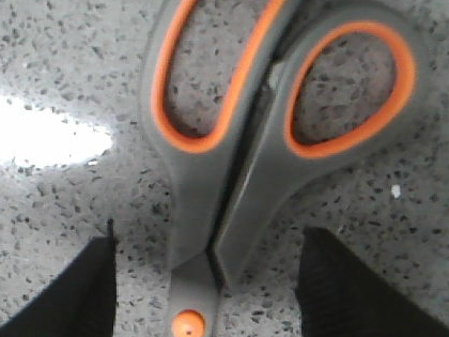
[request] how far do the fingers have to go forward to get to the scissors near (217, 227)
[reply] 3.7 centimeters
